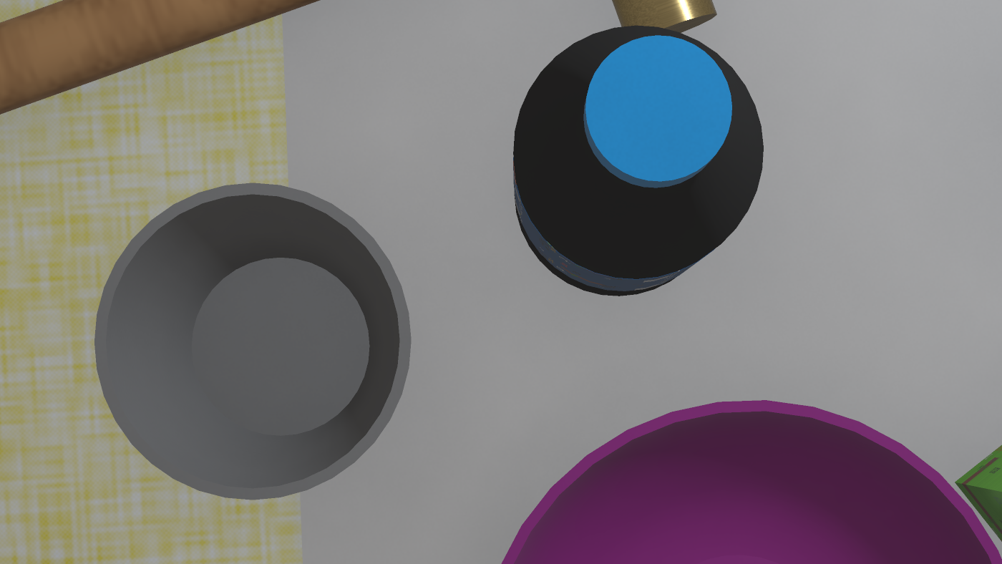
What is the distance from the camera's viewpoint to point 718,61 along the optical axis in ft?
2.07

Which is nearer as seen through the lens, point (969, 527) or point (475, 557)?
point (969, 527)

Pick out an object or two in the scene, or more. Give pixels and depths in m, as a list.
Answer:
- cup (253, 341): 0.769 m

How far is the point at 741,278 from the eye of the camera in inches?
30.43

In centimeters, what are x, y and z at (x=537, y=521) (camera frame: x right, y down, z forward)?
(1.0, 6.5, 71.7)

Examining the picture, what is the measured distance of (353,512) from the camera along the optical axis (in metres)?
0.77

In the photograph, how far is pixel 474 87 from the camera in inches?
30.54

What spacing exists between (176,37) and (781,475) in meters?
0.21

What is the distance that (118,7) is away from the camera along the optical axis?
2.467ft

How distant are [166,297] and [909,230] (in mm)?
216

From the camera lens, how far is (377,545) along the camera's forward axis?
77.0 centimetres

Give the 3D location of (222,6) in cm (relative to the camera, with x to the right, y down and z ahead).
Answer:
(-7.9, -7.8, 75.4)

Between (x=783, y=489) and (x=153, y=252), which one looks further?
(x=783, y=489)

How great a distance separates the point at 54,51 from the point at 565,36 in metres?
0.15

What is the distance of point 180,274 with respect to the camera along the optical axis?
734 millimetres

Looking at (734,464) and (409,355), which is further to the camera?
(734,464)

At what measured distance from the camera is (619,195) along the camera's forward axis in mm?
590

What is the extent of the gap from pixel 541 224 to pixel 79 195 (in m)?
0.20
